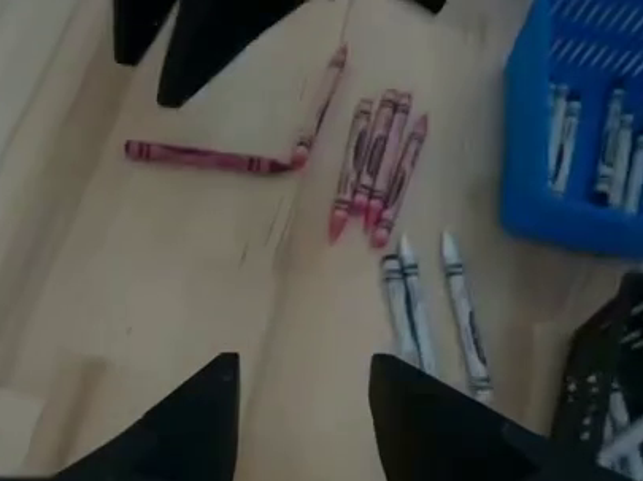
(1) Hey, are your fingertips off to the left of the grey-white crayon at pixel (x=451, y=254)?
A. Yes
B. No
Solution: A. Yes
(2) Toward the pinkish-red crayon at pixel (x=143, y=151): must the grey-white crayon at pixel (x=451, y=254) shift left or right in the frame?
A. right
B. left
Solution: B. left
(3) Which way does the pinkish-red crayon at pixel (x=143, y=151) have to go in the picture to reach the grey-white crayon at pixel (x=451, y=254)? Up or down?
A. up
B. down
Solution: B. down
